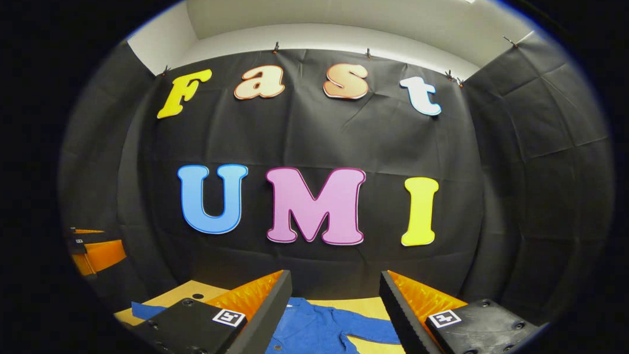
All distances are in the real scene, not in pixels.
(1) What is the direct line distance between the point at (457, 67) and the point at (419, 249)?
Solution: 179.0 cm.
(2) depth from camera for the sleeve at (370, 331)
Solution: 38.3 cm.
(3) When you look at this picture and think about how far things are from the camera, which would you say is nearer, the point at (448, 106) or the point at (457, 67)?
Solution: The point at (448, 106).
(4) Find the distance between the point at (238, 91) and the camera.
Solution: 73.0 cm.
(5) I need to know: is the point at (366, 291) over 30 cm from the camera?
Solution: Yes.
(6) What's the depth to the point at (376, 162)?
Solution: 67.1 cm.
(7) How far is the point at (376, 162) away from the sleeve at (370, 331)?
Solution: 68.5 cm.
